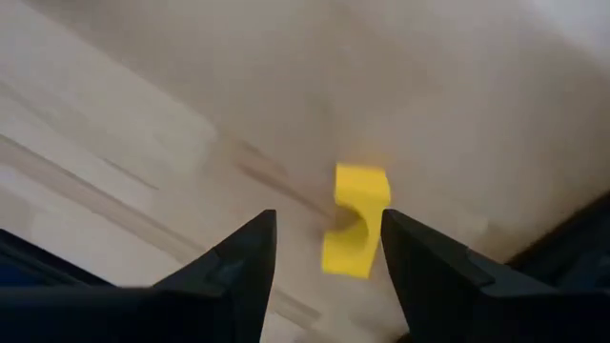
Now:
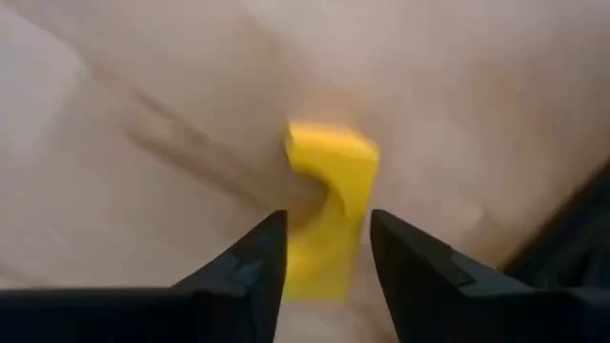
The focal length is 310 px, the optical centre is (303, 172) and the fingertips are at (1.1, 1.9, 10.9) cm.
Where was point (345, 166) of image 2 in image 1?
[366, 205]
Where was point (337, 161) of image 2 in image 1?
[364, 199]
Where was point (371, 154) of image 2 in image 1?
[386, 196]
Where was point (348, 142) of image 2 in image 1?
[373, 185]
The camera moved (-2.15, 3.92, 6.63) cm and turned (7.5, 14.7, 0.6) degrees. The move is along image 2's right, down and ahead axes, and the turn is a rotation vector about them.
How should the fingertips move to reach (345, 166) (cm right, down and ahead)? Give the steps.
Same point in image 1: (366, 205)
Lens distortion: small
Without the rotation = (366, 205) rotated by (-7.5, -14.7, -0.6) degrees = (287, 246)
Shift in y = 246 - 166 = 80 px
Pixels from centre = 246 - 172 = 74 px
Depth = (focal length * move down - pixels from centre * move ahead) / shift = (310 * 3.92 - 74 * 6.63) / 80 = (1215.2 - 490.62) / 80 = 724.58 / 80 = 9.1 cm
Right of the camera = (x - centre x) * depth / focal length = (345 - 303) * 9.1 / 310 = 1.2 cm
Down from the camera = (y - centre y) * depth / focal length = (166 - 172) * 9.1 / 310 = -0.2 cm
From the fingertips = (right, down, depth) - fingertips = (1.2, -0.2, 9.1) - (1.1, 1.9, 10.9) = (0.1, -2.1, -1.8) cm
Would closing now pinch that exact spot? no
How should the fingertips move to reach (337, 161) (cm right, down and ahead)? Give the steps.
Same point in image 1: (364, 199)
Lens distortion: small
Without the rotation = (364, 199) rotated by (-7.5, -14.7, -0.6) degrees = (284, 240)
Shift in y = 240 - 161 = 79 px
Pixels from centre = 240 - 172 = 68 px
Depth = (focal length * move down - pixels from centre * move ahead) / shift = (310 * 3.92 - 68 * 6.63) / 79 = (1215.2 - 450.84) / 79 = 764.36 / 79 = 9.7 cm
Right of the camera = (x - centre x) * depth / focal length = (337 - 303) * 9.7 / 310 = 1.1 cm
Down from the camera = (y - centre y) * depth / focal length = (161 - 172) * 9.7 / 310 = -0.3 cm
From the fingertips = (right, down, depth) - fingertips = (1.1, -0.3, 9.7) - (1.1, 1.9, 10.9) = (0.0, -2.2, -1.2) cm
Would closing now pinch that exact spot? no
